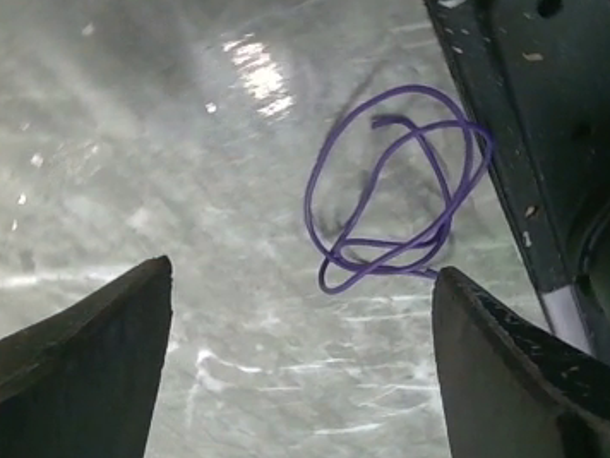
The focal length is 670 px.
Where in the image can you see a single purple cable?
(394, 189)

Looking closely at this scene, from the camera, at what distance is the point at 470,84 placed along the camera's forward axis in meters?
0.185

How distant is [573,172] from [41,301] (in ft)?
0.580

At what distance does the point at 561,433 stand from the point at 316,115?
0.135m

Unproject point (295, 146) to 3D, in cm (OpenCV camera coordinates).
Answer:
(-0.3, -2.4, 19.7)

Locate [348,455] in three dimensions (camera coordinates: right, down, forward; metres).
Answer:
(0.019, 0.097, 0.293)

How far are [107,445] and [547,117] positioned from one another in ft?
0.463

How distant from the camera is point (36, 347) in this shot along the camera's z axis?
0.319ft

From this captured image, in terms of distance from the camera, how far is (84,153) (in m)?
0.195

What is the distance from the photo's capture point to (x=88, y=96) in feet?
0.605

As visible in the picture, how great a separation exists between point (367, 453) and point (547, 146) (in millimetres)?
163

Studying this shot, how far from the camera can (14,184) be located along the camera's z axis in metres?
0.201

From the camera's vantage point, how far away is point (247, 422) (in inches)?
10.86

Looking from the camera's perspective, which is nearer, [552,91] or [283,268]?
[552,91]

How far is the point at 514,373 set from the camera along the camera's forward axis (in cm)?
8.8

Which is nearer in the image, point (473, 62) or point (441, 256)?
point (473, 62)

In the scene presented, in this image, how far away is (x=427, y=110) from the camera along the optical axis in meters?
0.192

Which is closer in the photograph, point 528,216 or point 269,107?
point 269,107
